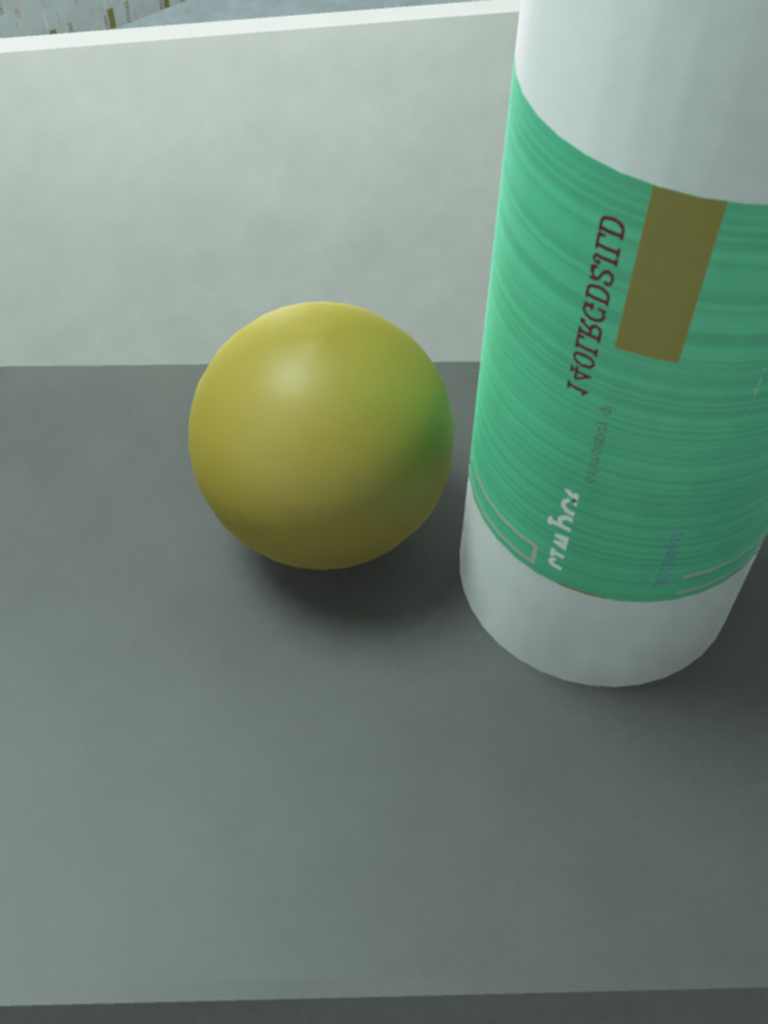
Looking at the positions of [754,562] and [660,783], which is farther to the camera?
[754,562]

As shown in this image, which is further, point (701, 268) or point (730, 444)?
point (730, 444)

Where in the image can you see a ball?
(321, 435)

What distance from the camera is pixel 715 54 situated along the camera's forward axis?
0.152 metres

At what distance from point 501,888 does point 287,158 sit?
77.8cm

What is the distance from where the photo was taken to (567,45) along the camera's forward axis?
0.167 metres

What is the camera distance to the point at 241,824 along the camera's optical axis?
0.858ft

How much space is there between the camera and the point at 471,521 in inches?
11.02

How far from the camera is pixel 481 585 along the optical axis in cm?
28.6

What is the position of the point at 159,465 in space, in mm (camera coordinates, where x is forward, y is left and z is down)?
(331, 68, -14)

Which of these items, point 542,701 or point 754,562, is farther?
point 754,562

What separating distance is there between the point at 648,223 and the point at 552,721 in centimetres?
14.4

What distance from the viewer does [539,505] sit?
0.793 ft

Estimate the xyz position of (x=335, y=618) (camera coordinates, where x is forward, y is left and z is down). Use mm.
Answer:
(298, 13, 29)

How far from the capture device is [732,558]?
0.819ft

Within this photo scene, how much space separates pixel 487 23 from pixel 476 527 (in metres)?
0.700

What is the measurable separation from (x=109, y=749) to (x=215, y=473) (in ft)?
0.243

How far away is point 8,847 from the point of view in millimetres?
257
